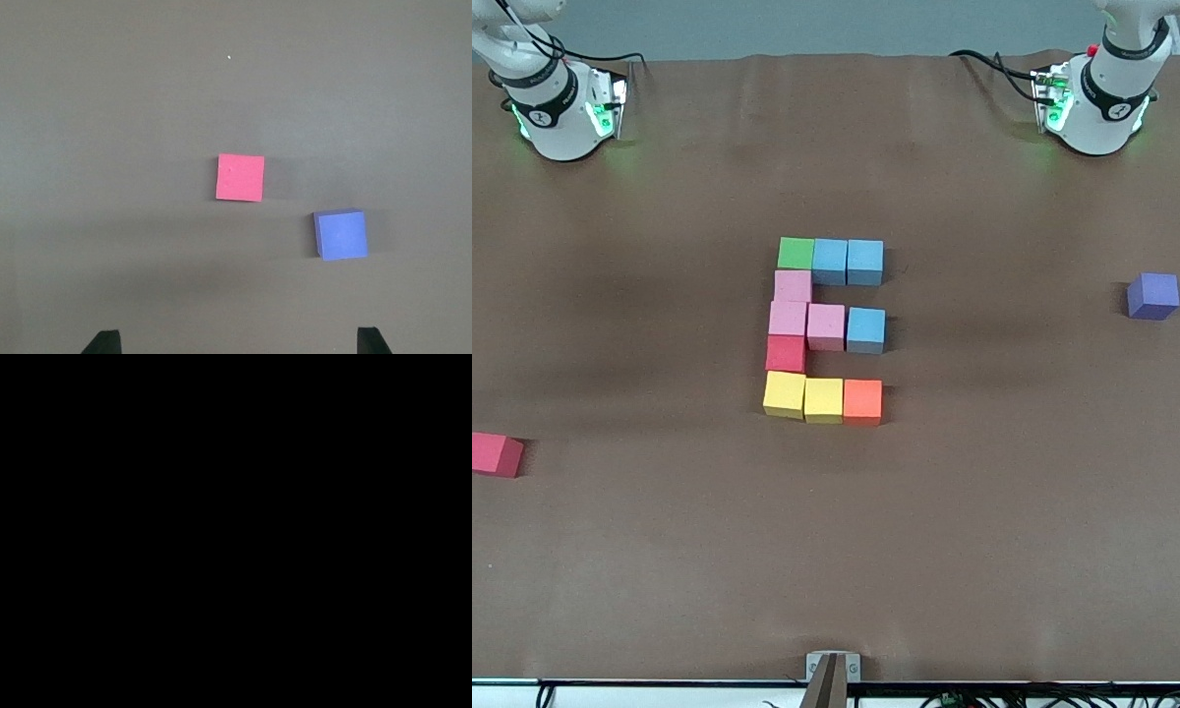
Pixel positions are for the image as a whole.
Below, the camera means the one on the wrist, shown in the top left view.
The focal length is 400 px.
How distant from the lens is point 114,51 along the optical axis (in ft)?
1.938

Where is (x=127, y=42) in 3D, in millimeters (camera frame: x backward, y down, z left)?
(-589, -191, 154)

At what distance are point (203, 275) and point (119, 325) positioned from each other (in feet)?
0.475

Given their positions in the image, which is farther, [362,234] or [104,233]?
[104,233]

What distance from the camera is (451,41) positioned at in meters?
0.556

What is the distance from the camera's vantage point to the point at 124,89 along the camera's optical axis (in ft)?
1.936

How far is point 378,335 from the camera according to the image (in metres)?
0.135

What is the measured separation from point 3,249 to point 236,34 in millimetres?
460

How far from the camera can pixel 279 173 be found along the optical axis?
0.576 meters

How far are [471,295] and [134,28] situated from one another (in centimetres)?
62.5

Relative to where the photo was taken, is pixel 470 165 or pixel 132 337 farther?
pixel 132 337

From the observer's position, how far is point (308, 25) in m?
0.571

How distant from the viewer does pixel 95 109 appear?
59.3cm

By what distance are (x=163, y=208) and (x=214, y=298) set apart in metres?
0.151

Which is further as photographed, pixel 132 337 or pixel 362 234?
pixel 132 337

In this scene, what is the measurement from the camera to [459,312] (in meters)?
0.559

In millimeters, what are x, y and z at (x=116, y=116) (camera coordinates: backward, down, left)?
(-591, -86, 171)
